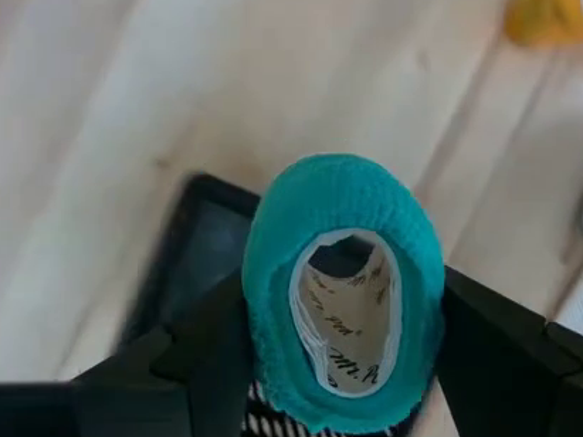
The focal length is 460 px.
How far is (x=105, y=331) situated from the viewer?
0.811 ft

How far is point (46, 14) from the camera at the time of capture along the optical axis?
21.7cm

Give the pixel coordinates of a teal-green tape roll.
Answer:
[345,285]

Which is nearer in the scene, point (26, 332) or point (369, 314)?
point (369, 314)

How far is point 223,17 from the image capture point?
0.772 ft

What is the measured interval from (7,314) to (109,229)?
0.215 feet

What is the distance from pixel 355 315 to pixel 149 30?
0.185 meters

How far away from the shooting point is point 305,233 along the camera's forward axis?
90 millimetres

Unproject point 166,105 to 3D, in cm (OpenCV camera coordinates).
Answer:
(-6.3, -5.7, 23.6)

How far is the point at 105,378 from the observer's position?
57mm

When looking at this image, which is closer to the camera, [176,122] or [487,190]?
[176,122]

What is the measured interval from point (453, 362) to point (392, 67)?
20.7 centimetres

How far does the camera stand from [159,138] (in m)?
0.238

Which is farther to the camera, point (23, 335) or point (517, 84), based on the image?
point (517, 84)

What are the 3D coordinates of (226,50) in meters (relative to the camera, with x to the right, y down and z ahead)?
(-0.034, -0.087, 0.239)

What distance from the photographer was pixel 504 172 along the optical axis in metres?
0.285

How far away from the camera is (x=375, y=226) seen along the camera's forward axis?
0.090 metres

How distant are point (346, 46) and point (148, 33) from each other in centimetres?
10.4
